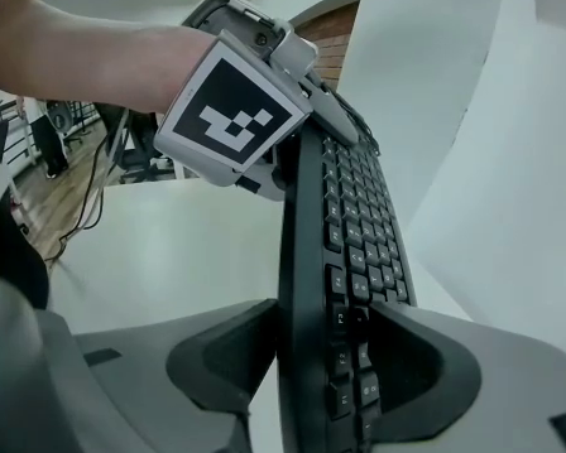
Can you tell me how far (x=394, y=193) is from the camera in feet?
1.086

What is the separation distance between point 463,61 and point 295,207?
1.119 ft

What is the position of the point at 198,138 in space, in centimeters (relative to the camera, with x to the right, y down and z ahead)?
(-4.2, -4.1, 8.6)

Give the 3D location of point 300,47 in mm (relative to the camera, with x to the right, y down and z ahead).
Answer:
(5, -116, 94)

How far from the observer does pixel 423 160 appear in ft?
0.837

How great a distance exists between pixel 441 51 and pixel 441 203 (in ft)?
0.882

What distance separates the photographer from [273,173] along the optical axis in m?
0.133

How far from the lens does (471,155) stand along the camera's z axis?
18.2 centimetres

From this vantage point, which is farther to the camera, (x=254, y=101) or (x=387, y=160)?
(x=387, y=160)

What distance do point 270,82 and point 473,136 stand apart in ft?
1.018

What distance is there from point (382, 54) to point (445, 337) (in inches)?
19.66

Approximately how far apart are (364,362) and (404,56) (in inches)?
18.47

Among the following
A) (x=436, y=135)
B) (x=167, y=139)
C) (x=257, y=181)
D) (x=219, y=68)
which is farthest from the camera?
(x=436, y=135)

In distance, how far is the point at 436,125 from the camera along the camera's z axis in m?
0.216

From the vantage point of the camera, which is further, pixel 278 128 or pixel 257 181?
pixel 257 181

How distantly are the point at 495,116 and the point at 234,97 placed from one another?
0.328 meters

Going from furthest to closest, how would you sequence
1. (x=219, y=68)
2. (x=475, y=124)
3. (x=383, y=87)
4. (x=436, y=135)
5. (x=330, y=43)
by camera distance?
1. (x=330, y=43)
2. (x=383, y=87)
3. (x=436, y=135)
4. (x=475, y=124)
5. (x=219, y=68)

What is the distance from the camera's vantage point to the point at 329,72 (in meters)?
0.769

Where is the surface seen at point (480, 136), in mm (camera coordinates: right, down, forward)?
(279, -127, 162)

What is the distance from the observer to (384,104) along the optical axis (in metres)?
0.310

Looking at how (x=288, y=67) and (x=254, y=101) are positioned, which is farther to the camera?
(x=288, y=67)

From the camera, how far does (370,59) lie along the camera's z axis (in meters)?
0.313

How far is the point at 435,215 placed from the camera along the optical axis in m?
0.263
